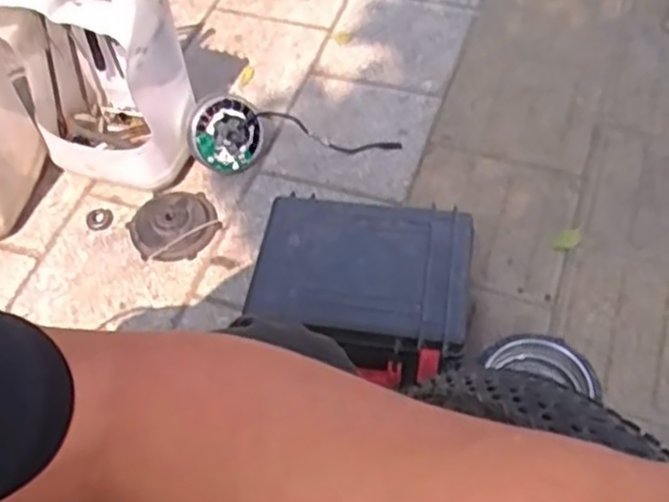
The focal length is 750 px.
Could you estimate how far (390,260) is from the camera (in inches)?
36.75

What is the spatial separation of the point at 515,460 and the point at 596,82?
109.1 centimetres

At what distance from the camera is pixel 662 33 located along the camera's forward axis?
1318mm

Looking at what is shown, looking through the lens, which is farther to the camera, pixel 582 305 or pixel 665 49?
pixel 665 49

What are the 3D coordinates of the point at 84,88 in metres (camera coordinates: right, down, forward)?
(-0.412, -0.265, 1.224)

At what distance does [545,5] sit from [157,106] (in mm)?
722

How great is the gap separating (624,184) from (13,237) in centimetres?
93.5

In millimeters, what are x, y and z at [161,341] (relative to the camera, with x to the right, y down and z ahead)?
(-80, 42, 341)

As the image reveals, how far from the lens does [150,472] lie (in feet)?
1.00

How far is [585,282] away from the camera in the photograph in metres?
1.05

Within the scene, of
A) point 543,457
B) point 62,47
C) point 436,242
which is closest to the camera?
point 543,457

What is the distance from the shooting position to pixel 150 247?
110.9 cm

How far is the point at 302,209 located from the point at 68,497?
69.8 cm

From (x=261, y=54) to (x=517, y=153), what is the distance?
0.49m

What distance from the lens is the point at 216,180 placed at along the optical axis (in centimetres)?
119.9

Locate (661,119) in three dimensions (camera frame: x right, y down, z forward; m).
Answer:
(0.522, -0.209, 1.218)

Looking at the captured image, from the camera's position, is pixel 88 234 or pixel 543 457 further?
pixel 88 234

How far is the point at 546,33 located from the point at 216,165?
625mm

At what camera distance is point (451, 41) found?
1.35m

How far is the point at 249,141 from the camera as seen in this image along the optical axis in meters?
1.16

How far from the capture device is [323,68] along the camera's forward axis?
1.32 meters

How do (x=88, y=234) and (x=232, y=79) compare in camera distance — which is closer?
(x=88, y=234)

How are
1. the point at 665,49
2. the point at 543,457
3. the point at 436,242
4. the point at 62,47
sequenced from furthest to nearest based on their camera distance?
the point at 665,49
the point at 62,47
the point at 436,242
the point at 543,457
